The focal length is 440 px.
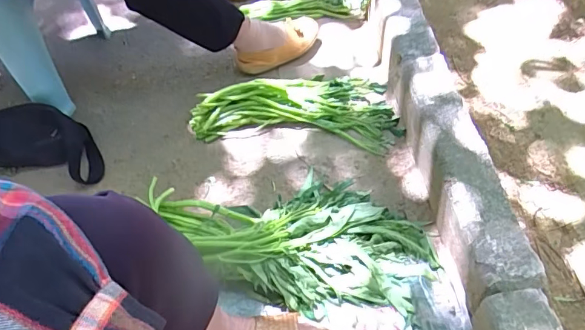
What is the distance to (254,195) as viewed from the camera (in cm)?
89.8

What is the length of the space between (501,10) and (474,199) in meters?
0.789

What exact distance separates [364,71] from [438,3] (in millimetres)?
372

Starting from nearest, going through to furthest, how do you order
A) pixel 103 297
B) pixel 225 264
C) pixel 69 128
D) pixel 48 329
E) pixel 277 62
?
pixel 48 329, pixel 103 297, pixel 225 264, pixel 69 128, pixel 277 62

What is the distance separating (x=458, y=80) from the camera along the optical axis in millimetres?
1058

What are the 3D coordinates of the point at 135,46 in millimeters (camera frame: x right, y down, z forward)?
(-421, -317, 1187)

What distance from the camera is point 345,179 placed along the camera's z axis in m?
0.908

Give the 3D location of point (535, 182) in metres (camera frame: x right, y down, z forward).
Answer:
(0.483, 0.034, 0.880)

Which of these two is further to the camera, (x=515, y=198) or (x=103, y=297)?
(x=515, y=198)

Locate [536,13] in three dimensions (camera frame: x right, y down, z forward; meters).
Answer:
(0.680, -0.421, 1.236)

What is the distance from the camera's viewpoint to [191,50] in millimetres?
1173

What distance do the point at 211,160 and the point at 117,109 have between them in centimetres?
29.7

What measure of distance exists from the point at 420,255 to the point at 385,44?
0.548m

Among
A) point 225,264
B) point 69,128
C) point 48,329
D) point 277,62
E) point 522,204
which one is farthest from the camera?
point 277,62

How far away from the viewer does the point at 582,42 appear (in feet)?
3.802

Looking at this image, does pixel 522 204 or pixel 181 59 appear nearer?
pixel 522 204

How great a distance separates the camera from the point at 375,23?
114.3 cm

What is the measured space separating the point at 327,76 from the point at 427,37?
0.247m

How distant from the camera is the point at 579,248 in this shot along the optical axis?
30.84 inches

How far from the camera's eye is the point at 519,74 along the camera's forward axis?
1.083m

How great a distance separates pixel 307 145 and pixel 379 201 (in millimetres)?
205

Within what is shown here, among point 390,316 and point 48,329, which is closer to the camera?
point 48,329

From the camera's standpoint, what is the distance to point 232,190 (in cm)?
91.0
